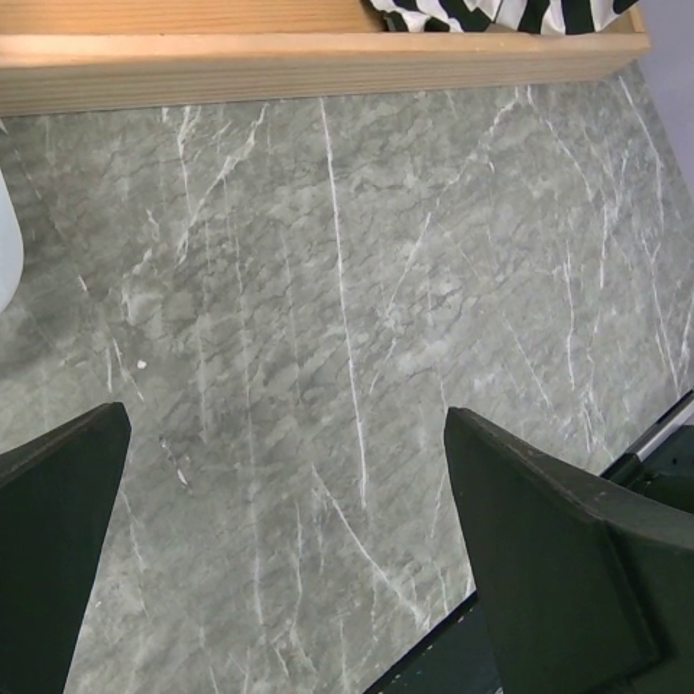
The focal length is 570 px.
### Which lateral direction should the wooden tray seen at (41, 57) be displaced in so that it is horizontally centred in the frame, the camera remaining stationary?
right

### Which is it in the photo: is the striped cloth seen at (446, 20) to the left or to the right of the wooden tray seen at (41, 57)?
right

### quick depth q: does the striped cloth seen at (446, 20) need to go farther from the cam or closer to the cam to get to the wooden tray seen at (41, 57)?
closer

